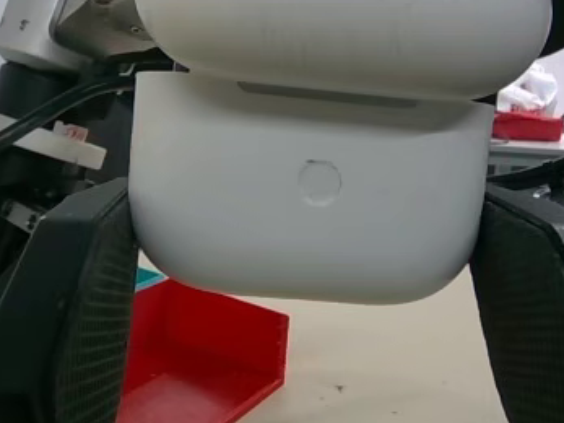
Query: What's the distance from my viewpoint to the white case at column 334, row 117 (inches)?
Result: 3.4
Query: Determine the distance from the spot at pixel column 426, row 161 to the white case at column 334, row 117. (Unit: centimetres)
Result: 1.4
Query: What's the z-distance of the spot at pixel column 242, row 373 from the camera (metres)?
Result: 0.359
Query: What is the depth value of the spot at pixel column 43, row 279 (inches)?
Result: 2.7
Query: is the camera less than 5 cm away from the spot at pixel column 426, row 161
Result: No.
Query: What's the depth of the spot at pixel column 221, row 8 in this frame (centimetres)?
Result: 7.4
